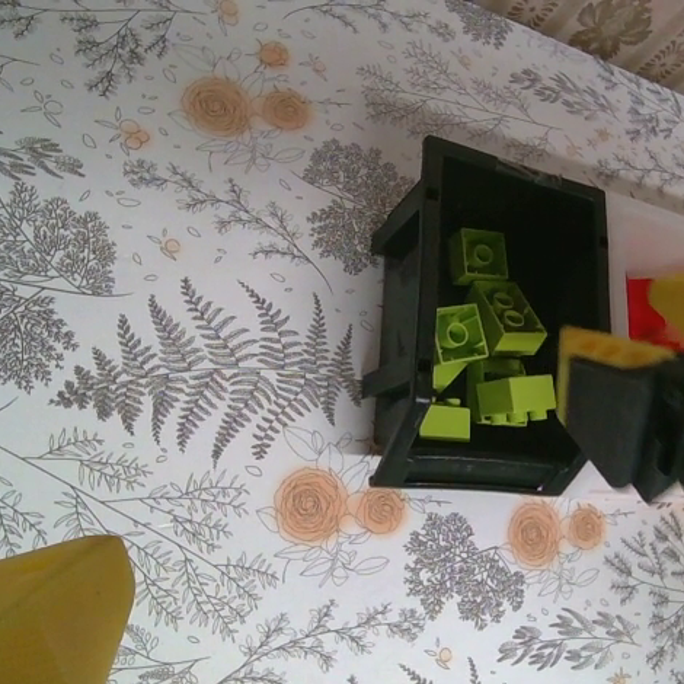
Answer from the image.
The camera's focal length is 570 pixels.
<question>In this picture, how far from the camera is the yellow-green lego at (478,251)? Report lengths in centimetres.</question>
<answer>36.4</answer>
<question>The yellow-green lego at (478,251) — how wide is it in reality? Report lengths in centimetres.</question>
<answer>3.6</answer>
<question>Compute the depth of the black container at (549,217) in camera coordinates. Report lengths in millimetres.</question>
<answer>346</answer>
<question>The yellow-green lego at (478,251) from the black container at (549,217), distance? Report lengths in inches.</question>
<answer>1.9</answer>
